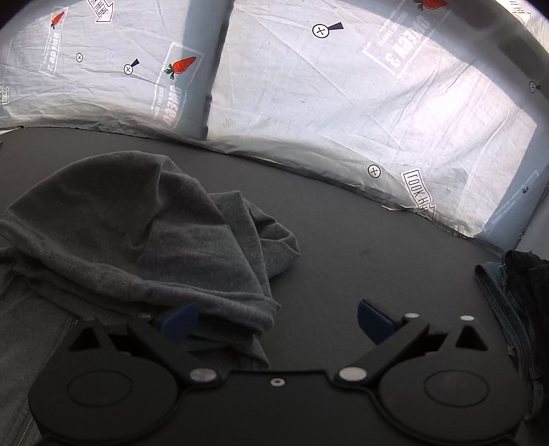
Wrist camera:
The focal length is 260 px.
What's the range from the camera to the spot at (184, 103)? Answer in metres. 0.447
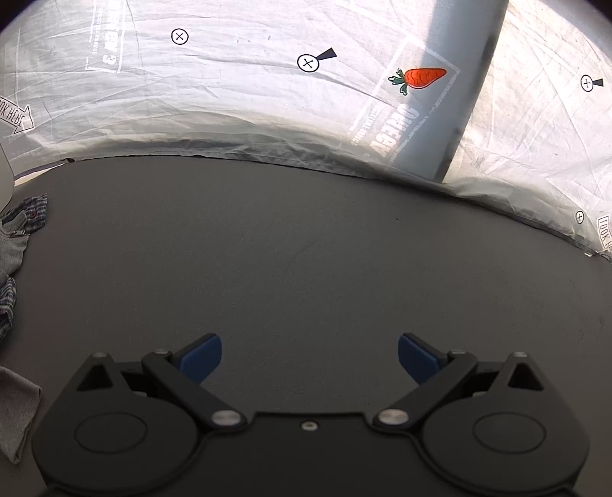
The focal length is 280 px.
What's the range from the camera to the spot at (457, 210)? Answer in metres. 0.387
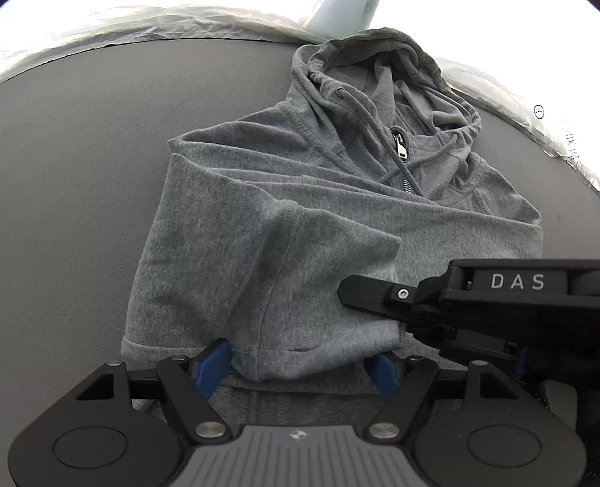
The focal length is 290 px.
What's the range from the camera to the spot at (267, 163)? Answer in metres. 0.208
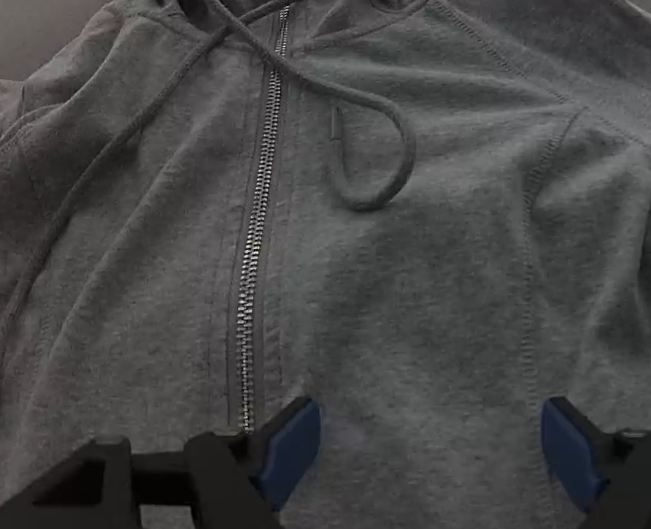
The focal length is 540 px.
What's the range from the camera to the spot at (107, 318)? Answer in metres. 0.187
